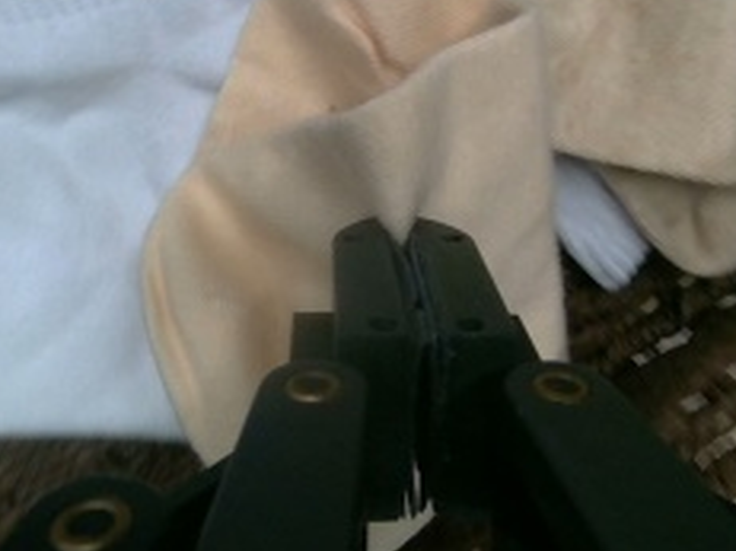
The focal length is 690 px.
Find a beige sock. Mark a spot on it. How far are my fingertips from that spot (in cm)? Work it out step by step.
Where the fingertips would meet: at (394, 272), depth ≈ 11.2 cm
Beige sock: at (380, 119), depth ≈ 10.6 cm
Ahead = object depth - fingertip depth = 10.6 - 11.2 = -0.6 cm
Right of the fingertips ≈ -0.3 cm
Down from the fingertips ≈ -2.4 cm
Straight-line distance = √(ahead² + right² + down²) = √((-0.6)² + (-0.3)² + (-2.4)²) = 2.5 cm
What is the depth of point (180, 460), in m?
0.172
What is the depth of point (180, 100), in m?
0.152
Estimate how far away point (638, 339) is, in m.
0.196
